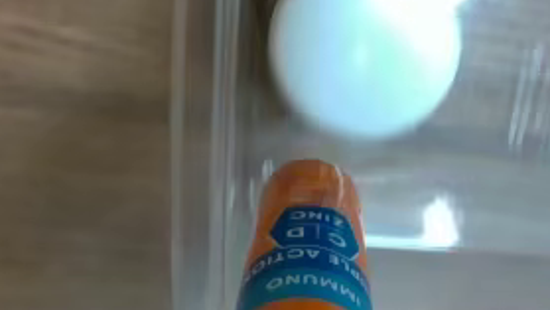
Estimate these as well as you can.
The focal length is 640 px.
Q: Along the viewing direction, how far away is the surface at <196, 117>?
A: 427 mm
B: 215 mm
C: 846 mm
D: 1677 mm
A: B
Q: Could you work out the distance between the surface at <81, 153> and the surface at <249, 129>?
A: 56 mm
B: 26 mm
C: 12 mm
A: A
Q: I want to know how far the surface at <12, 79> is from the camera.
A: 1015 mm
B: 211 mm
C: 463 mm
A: B
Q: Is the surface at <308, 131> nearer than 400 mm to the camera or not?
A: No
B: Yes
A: B
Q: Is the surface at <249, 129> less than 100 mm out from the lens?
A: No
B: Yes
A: A
